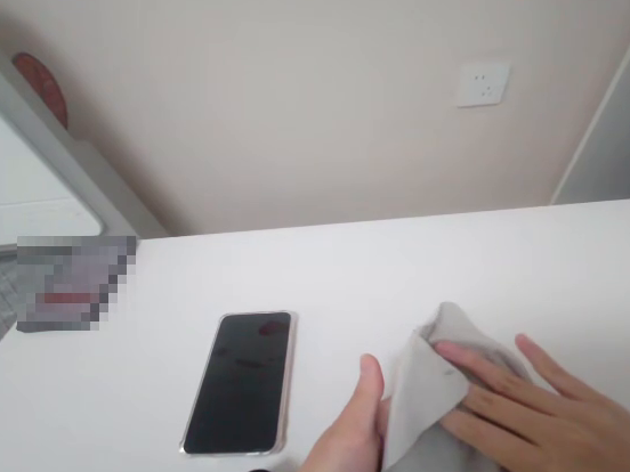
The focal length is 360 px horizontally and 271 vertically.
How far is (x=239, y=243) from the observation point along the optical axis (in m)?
0.461

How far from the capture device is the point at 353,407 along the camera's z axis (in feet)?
0.663

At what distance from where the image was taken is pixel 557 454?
17.0cm

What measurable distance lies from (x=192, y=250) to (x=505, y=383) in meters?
0.392

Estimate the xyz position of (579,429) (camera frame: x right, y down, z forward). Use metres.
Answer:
(0.141, 0.137, 0.177)

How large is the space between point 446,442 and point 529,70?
2.634ft

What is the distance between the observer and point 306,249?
17.21 inches

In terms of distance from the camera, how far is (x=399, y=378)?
0.211 metres

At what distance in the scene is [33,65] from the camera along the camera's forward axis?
0.642m

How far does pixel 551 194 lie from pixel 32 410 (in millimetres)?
1018

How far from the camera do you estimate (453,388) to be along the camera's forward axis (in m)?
0.202

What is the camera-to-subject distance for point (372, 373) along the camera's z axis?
0.709ft

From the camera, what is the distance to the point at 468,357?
0.711 feet

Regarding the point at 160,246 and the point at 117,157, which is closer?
the point at 160,246

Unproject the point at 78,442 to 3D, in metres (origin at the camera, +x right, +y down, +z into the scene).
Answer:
(-0.172, 0.202, 0.276)

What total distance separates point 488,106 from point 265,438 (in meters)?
0.803

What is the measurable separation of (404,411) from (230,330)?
19.5 cm

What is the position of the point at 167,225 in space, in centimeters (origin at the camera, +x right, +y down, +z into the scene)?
(-34.5, -3.2, 89.5)

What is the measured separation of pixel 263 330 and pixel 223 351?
0.133 ft
